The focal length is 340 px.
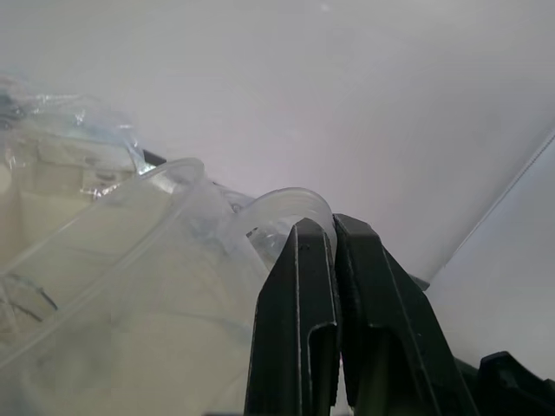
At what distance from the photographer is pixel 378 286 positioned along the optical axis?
0.214ft

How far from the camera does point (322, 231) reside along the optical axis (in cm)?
8.0

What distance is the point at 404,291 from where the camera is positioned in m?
0.065

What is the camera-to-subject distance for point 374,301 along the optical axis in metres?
0.062

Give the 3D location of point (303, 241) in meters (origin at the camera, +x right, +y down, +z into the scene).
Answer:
(0.006, 0.008, 0.076)

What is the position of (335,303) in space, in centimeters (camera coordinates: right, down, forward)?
(1.1, 1.8, 6.2)

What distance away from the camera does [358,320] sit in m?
0.061

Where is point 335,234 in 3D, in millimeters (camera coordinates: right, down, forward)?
(15, 7, 85)

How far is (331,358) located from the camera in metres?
0.062

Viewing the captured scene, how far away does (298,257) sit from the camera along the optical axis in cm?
7.1

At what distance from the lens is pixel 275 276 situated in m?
0.070

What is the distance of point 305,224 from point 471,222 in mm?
919

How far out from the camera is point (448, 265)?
87.2 cm
